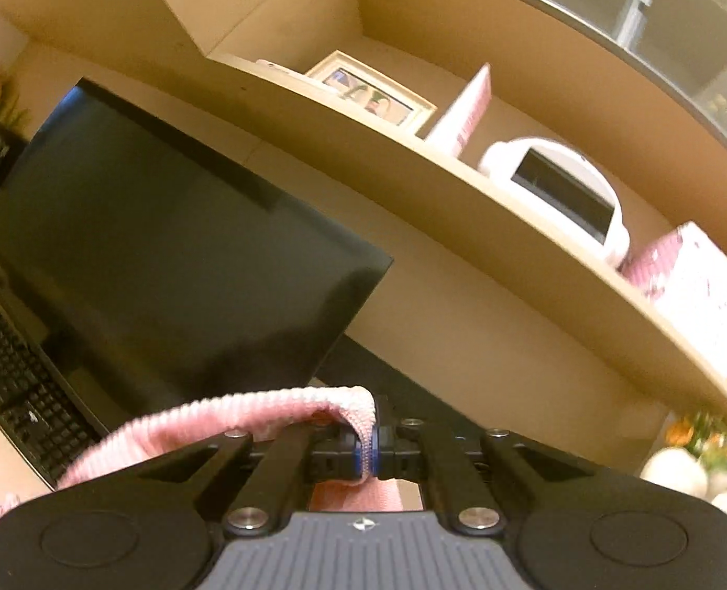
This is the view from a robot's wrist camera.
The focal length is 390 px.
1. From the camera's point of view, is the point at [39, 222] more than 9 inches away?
Yes
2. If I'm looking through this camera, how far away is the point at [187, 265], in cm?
About 47.1 centimeters
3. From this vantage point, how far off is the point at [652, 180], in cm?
About 55.3 centimeters
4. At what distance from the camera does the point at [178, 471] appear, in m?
About 0.072 meters
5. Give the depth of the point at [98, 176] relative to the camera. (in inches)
About 19.7 inches
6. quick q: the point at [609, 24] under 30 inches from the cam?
Yes
